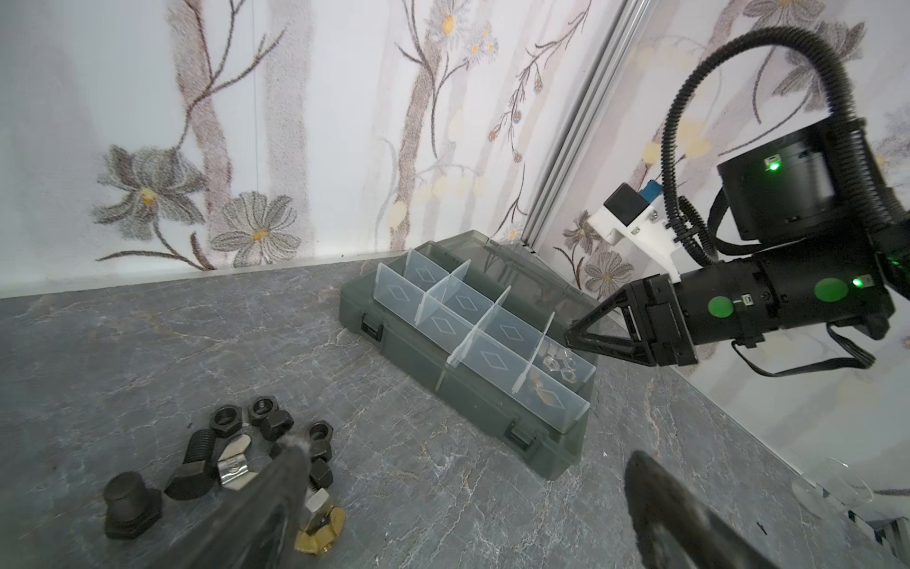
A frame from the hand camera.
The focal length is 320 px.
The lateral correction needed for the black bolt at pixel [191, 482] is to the left.
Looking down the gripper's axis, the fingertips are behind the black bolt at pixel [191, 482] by 2.9 in.
